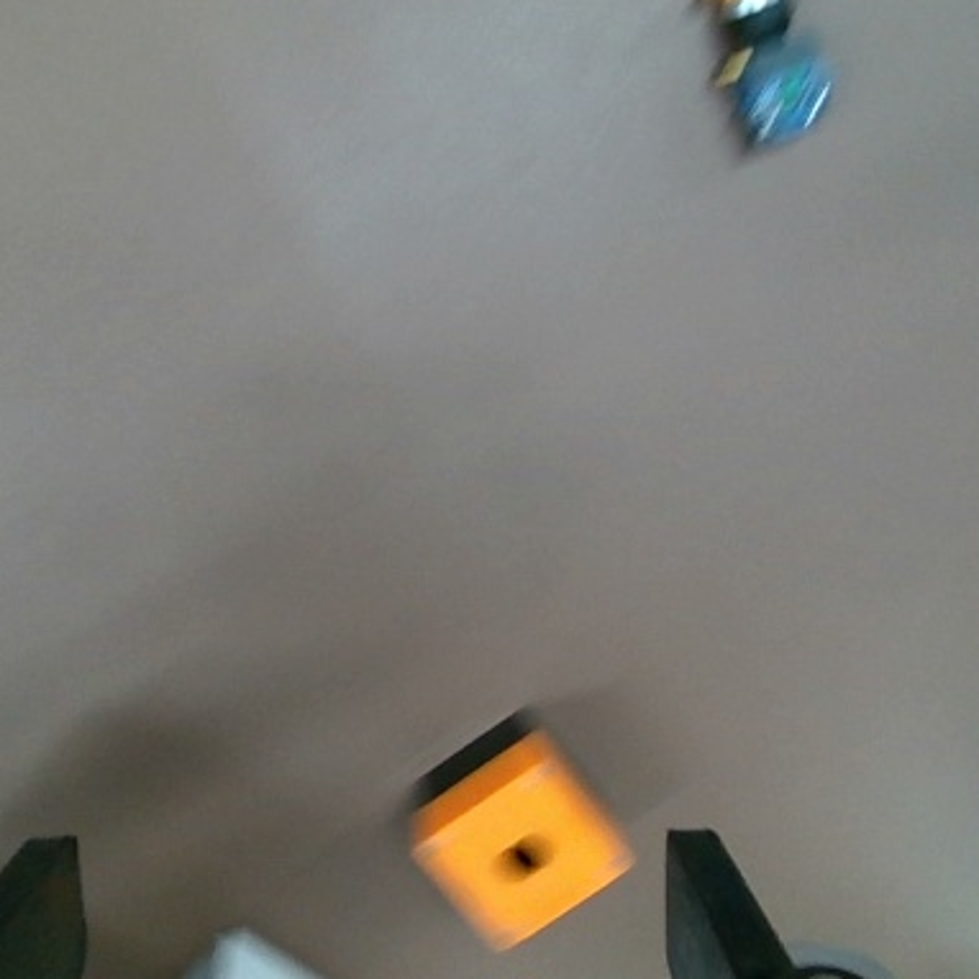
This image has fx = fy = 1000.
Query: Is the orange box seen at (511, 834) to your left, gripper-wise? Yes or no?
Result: no
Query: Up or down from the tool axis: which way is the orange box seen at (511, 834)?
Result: down
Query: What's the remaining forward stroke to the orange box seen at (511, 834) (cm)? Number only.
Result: 31.6
